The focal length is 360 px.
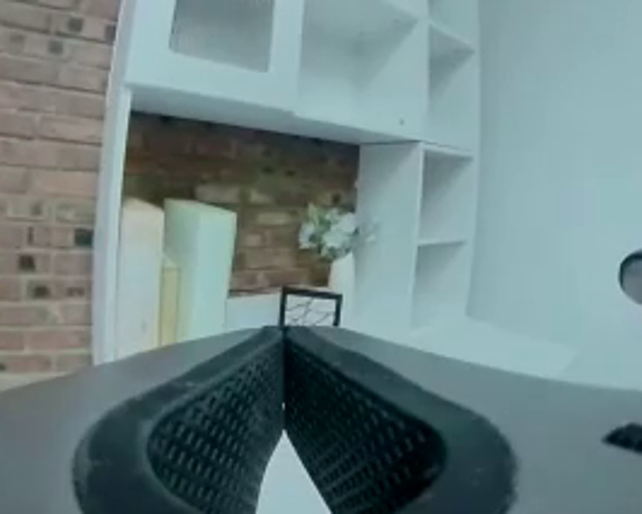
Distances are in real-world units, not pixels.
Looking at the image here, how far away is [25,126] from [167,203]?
347mm

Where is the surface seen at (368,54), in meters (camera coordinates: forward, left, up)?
(0.945, -0.150, 0.578)

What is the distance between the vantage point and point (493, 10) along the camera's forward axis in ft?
3.875

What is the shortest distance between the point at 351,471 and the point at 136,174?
81.1 cm

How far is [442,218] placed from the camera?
114.8 cm

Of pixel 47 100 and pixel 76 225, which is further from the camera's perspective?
pixel 76 225

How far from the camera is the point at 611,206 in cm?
103.2

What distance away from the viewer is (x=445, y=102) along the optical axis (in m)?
1.070

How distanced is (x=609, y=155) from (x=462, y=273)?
618 mm

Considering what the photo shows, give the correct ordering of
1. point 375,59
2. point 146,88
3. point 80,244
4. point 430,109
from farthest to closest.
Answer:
1. point 430,109
2. point 375,59
3. point 80,244
4. point 146,88

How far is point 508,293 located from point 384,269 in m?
0.622

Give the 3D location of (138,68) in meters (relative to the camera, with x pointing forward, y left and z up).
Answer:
(0.427, 0.259, 0.256)

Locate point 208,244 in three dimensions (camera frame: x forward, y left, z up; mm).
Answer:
(564, 175, 15)

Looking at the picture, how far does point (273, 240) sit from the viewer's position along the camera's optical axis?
1.023 m

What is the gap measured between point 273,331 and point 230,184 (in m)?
0.840

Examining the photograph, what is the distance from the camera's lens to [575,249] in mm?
1140

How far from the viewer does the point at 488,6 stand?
1.187m

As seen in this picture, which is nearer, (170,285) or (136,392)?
(136,392)

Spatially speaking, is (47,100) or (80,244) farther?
(80,244)

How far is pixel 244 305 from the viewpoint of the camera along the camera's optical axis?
94.8 cm

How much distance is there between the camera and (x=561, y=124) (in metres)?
1.100

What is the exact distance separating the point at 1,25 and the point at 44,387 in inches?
33.50

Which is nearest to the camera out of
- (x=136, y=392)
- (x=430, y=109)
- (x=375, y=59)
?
(x=136, y=392)
